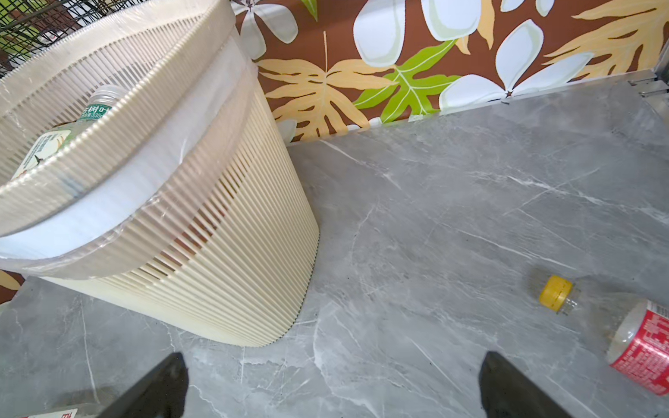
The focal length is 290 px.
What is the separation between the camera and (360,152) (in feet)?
1.699

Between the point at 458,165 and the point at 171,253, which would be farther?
the point at 458,165

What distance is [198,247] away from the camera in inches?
8.32

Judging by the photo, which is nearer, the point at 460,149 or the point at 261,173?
the point at 261,173

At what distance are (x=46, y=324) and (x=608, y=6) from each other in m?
0.994

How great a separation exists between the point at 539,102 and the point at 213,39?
0.496 m

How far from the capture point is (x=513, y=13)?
421mm

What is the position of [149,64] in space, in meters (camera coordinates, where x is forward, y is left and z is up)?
(0.329, 0.215, 0.156)

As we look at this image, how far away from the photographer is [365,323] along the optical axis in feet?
1.143

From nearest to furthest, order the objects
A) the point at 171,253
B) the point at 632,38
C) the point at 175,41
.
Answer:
1. the point at 171,253
2. the point at 175,41
3. the point at 632,38

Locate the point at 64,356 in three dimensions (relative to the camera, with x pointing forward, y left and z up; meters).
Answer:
(0.445, 0.419, -0.212)

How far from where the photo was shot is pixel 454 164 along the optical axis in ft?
1.460

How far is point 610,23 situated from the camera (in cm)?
42.6

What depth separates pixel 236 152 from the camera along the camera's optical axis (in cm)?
23.0

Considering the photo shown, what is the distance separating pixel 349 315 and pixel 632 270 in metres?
0.301

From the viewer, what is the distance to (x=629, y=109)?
415 millimetres

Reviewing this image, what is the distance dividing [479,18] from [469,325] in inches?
15.81

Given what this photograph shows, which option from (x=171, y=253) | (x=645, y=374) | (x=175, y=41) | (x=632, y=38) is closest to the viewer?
(x=171, y=253)

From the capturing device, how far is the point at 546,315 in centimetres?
30.4

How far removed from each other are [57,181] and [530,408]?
19.2 cm

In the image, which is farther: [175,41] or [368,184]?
[368,184]

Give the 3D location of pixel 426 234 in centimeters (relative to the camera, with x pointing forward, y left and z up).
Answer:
(39.2, -12.3, -3.1)

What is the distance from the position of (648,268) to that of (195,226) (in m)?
0.431
